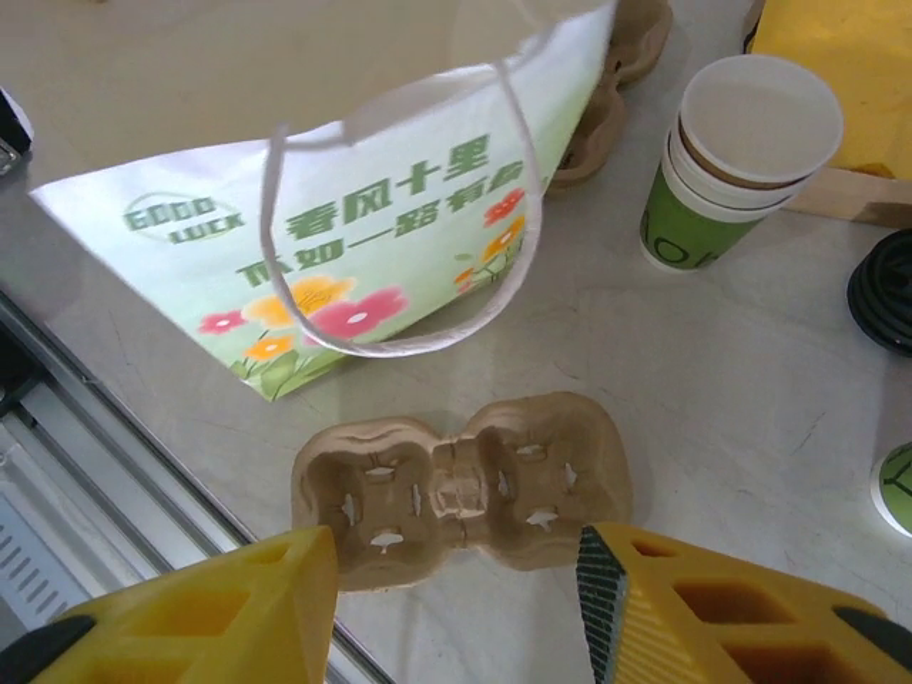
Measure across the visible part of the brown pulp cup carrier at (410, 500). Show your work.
Actual size ≈ 21.4 cm
Endpoints: (292, 519), (628, 468)
Apparent size = √((628 - 292)² + (519 - 468)²) = 340 px
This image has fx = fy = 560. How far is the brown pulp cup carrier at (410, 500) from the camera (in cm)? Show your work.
Depth = focal length · actual size / apparent size = 560 · 21.4 / 340 = 35.2 cm
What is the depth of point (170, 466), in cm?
40.7
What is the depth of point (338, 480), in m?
0.389
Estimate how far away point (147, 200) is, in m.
0.173
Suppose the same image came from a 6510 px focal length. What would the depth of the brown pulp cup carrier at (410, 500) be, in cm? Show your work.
Depth = focal length · actual size / apparent size = 6510 · 21.4 / 340 = 409.7 cm
